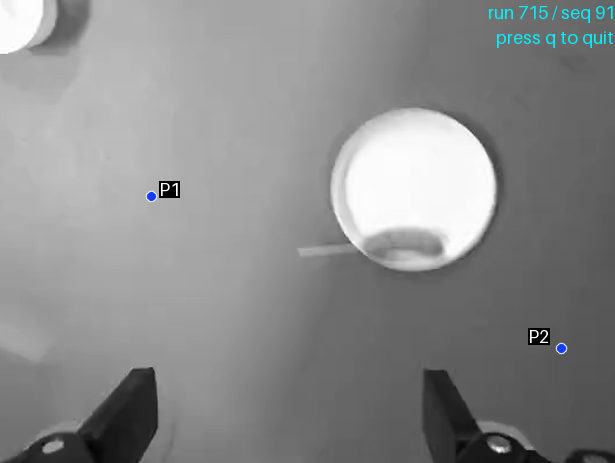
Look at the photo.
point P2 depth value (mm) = 567
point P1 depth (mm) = 574
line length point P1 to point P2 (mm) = 554
